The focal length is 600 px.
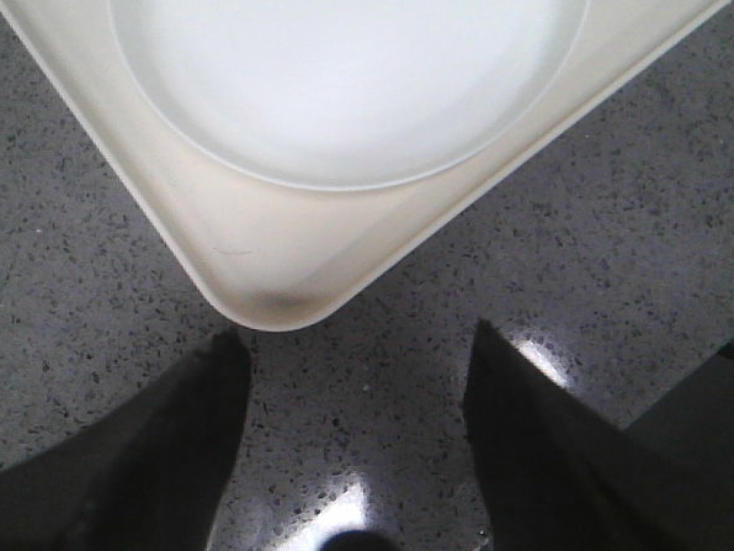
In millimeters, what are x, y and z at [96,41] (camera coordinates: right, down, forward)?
(-114, -98, 249)

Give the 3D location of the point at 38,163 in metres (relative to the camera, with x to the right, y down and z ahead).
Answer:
(-0.134, -0.046, 0.245)

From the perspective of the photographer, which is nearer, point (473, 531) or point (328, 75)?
point (473, 531)

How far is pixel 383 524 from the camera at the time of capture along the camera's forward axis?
0.704 feet

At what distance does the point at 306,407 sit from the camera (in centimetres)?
22.2

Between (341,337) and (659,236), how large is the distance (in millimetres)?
121

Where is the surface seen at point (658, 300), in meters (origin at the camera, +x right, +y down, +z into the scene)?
(0.103, 0.009, 0.218)

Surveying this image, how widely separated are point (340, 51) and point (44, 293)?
0.151 m

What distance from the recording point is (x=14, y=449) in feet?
0.748

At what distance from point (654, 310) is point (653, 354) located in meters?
0.016

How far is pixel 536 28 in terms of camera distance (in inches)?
9.17

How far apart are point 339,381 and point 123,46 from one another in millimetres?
156

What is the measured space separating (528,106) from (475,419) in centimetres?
14.0

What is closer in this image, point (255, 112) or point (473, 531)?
point (473, 531)

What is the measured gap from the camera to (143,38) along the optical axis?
24.0 cm

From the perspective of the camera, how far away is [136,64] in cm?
23.5

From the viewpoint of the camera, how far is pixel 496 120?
0.737 ft

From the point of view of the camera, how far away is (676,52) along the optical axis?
231mm

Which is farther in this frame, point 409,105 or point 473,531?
point 409,105

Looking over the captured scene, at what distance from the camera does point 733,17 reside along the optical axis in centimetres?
23.1

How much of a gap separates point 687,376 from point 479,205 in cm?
9.2
